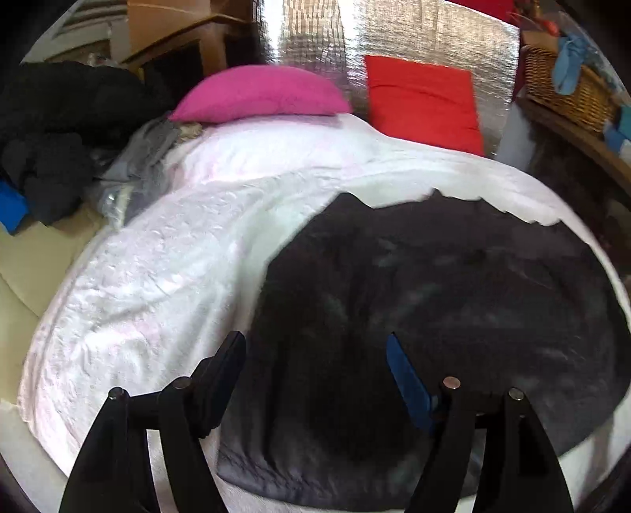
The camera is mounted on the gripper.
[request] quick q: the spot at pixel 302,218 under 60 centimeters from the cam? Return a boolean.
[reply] true
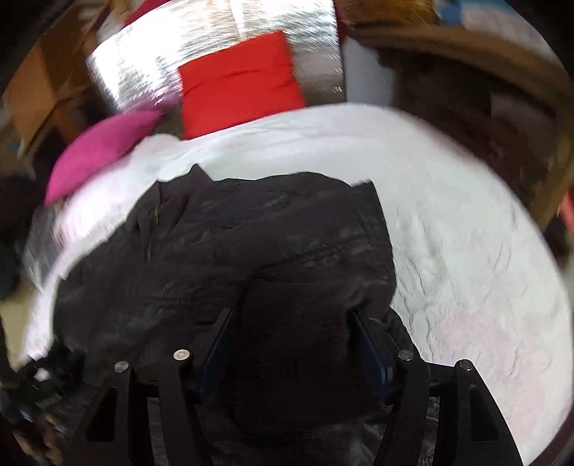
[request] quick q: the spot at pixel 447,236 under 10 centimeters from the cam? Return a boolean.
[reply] false
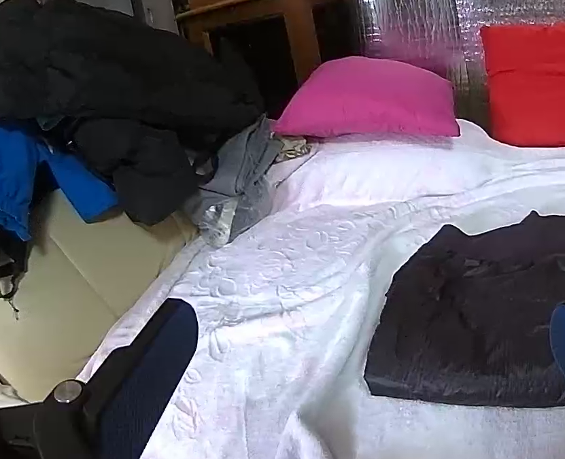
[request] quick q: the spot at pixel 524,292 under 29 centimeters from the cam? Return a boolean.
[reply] false
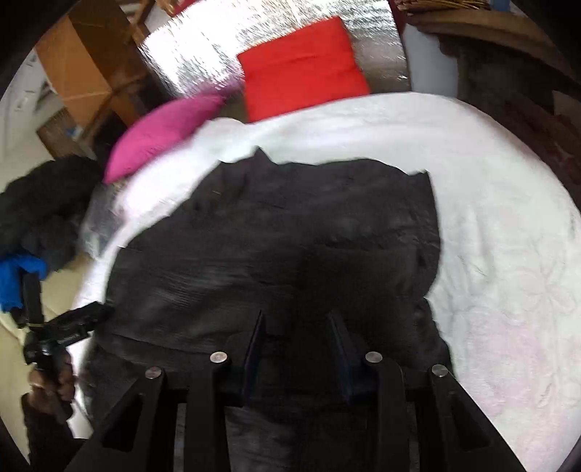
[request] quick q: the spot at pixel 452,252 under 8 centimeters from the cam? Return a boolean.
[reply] false
